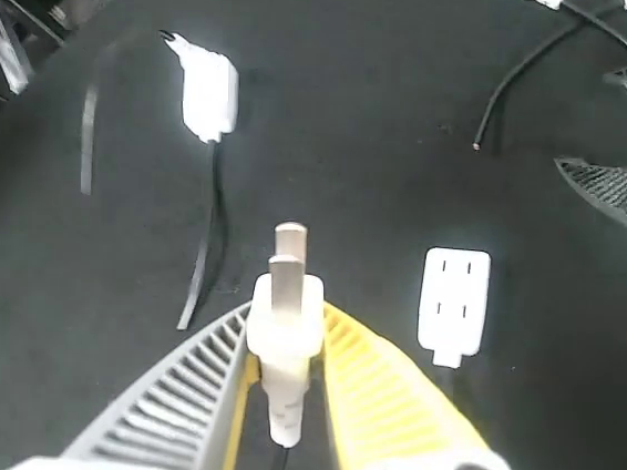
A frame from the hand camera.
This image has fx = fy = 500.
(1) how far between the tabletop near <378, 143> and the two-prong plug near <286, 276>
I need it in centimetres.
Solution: about 21.3 centimetres
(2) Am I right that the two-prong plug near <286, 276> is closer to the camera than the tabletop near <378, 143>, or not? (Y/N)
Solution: Y
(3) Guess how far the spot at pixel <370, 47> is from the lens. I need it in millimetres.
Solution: about 331 millimetres
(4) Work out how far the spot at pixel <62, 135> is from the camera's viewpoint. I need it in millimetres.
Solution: about 374 millimetres
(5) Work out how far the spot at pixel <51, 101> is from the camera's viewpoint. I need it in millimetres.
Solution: about 388 millimetres
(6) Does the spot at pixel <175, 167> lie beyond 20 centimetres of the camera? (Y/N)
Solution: Y
